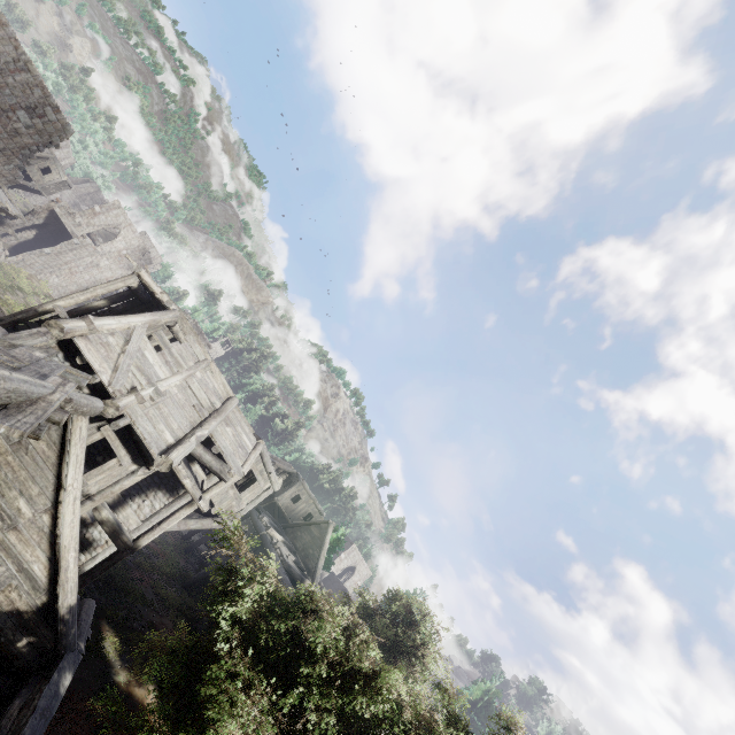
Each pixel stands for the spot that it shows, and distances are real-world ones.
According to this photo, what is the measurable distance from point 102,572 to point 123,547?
0.98 metres

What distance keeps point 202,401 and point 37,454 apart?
7069 mm

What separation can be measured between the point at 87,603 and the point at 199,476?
271 inches

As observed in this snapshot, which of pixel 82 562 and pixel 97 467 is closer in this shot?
pixel 97 467

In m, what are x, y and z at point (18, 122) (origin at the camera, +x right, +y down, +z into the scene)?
(-18.02, -12.68, 19.00)

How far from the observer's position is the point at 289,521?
35.4 meters

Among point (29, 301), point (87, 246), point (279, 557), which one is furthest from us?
point (87, 246)

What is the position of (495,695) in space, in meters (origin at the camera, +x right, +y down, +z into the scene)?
(13.21, 33.82, 37.91)

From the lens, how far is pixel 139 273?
1581 cm

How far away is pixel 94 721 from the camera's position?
11.4 metres

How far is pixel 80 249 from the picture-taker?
37500mm

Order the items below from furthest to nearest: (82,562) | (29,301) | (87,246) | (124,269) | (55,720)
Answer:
(124,269)
(87,246)
(29,301)
(82,562)
(55,720)

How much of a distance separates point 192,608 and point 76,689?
9149mm

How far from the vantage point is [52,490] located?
7.79m

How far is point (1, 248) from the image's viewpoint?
32.6 meters

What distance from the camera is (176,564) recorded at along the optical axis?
23703mm

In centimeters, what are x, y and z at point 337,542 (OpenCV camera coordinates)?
(-336, 1932, 4053)

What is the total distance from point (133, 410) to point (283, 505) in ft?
88.7

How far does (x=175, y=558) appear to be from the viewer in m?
23.7

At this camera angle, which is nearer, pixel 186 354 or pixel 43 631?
pixel 43 631

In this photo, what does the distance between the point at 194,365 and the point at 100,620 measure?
34.9 ft

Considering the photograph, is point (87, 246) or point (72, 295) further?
point (87, 246)

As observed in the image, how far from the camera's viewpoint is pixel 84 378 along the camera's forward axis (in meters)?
7.77
